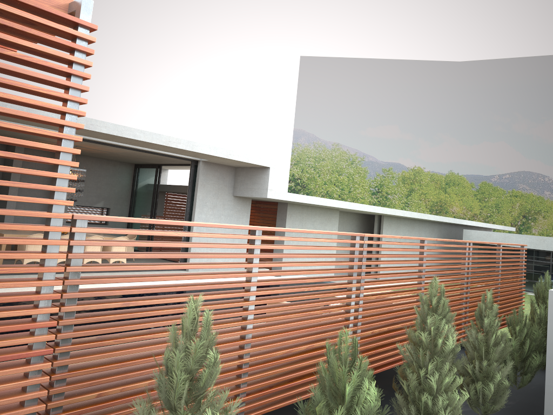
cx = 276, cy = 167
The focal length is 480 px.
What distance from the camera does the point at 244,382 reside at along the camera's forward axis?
172 inches

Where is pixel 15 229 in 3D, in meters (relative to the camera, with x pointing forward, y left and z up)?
(2.87, 1.57, -0.37)

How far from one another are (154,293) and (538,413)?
759cm

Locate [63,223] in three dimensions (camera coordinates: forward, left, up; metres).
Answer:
(15.25, 6.81, -1.81)

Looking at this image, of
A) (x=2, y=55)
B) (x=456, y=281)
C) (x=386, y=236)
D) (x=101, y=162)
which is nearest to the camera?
(x=2, y=55)

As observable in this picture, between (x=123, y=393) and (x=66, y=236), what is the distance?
30.7ft

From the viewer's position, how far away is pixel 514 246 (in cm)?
2400

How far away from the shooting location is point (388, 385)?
923 centimetres

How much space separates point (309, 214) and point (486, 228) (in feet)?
61.5

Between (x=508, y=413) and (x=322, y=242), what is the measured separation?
1077cm

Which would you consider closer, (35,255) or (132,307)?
(35,255)

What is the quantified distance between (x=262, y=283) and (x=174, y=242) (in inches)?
43.1

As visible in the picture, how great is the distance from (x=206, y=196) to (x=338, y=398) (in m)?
10.6

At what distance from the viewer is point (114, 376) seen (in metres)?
3.36

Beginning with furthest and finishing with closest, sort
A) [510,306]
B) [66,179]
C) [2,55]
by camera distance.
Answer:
[510,306] → [66,179] → [2,55]

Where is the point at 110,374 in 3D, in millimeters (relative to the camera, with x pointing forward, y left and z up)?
(3396, 1178, -1474)

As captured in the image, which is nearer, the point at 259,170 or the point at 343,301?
the point at 343,301

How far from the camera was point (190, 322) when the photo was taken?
2870 millimetres

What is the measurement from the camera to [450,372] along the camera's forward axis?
532 cm

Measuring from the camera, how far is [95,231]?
3.24 meters

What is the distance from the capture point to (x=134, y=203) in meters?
17.7

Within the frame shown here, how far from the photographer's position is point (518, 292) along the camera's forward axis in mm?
11078

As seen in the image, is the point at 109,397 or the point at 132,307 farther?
the point at 132,307
